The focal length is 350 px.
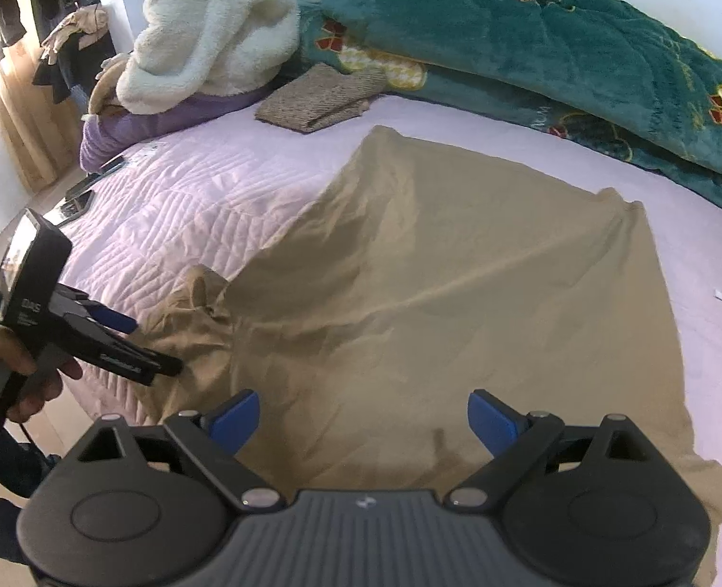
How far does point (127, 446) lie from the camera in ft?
0.21

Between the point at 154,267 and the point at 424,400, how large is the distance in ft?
1.14

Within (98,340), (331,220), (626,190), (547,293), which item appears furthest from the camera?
(626,190)

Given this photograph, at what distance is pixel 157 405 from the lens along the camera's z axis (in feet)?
0.94

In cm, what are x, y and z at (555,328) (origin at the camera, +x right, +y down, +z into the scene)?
(18.1, 3.1, 29.4)

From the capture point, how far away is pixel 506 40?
476mm

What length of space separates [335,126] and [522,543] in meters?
0.66

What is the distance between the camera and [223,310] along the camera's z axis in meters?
0.31

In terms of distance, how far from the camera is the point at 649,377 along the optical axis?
25.2 cm

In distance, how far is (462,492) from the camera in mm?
55

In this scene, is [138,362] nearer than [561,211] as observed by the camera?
Yes

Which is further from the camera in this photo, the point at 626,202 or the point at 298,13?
the point at 298,13

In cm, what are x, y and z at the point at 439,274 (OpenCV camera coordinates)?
(7.6, -1.8, 34.0)

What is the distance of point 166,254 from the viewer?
0.40 meters

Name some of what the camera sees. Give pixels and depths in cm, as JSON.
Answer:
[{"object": "teal floral blanket", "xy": [582, 75], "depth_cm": 44.5}, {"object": "brown knitted garment", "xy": [316, 102], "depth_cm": 56.3}]

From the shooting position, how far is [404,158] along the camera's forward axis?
0.48 metres

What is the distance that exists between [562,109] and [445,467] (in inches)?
25.17

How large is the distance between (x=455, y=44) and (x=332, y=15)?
0.899 feet
